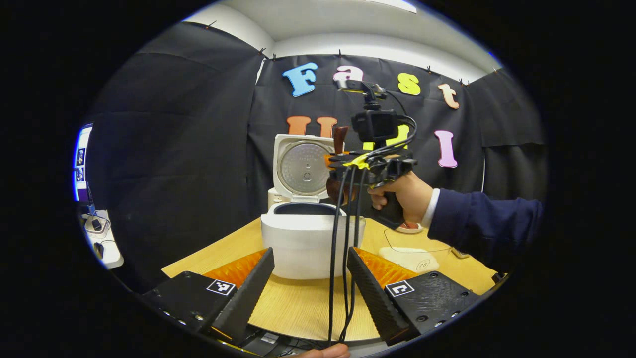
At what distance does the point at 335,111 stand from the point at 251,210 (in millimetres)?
926

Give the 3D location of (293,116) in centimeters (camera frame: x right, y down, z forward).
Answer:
(-15.9, -48.6, 95.0)

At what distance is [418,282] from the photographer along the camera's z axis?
0.203 ft

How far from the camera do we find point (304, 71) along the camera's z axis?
2.986ft

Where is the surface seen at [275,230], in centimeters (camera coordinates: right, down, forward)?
(-7.4, 9.9, 26.1)

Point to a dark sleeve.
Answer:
[484, 224]

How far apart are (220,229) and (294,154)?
0.72 metres

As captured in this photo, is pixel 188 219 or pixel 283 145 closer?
pixel 283 145

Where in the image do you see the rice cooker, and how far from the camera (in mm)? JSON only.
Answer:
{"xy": [307, 238], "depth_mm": 269}

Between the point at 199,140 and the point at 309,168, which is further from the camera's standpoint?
the point at 199,140

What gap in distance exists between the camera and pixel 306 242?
270mm

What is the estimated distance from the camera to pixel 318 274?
30.0 centimetres

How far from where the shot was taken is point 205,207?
700mm

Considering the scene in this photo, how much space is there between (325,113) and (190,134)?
0.81 meters

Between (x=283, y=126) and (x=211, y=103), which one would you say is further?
(x=283, y=126)

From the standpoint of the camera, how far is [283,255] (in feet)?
0.89

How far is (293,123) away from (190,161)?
668 millimetres

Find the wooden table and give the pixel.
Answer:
(298,304)

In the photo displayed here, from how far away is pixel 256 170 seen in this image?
3.179 ft

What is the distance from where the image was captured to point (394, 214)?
0.24 metres
